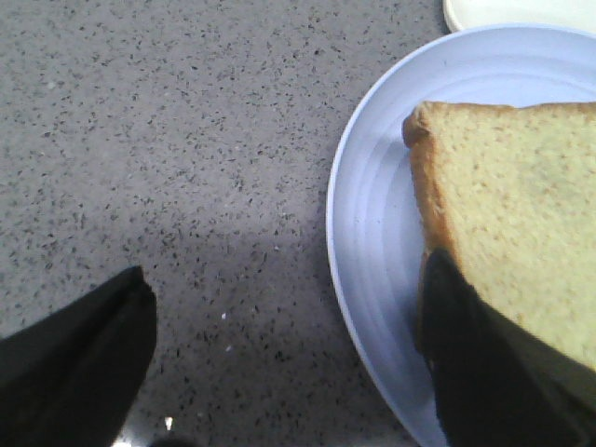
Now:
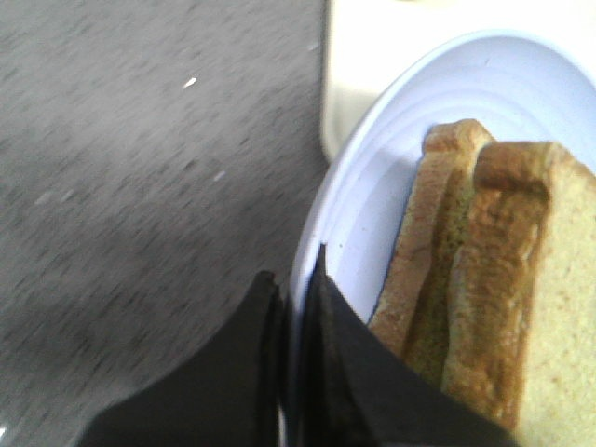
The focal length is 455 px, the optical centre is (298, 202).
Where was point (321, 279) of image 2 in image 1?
on the gripper
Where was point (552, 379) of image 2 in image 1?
moved
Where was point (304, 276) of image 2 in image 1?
moved
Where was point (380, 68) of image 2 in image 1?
out of view
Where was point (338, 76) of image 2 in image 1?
out of view
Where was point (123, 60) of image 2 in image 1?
out of view
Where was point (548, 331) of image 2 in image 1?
moved
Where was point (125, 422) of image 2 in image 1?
on the gripper
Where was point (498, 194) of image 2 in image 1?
moved
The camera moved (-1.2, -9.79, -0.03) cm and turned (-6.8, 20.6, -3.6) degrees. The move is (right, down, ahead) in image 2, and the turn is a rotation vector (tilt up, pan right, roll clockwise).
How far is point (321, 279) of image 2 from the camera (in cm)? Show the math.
Match in image 1: it moves with the camera, so can't triangulate
Estimated depth ≈ 11.0 cm
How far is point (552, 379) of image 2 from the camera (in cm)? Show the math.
Match in image 1: it moved, so can't triangulate
Estimated depth ≈ 14.2 cm
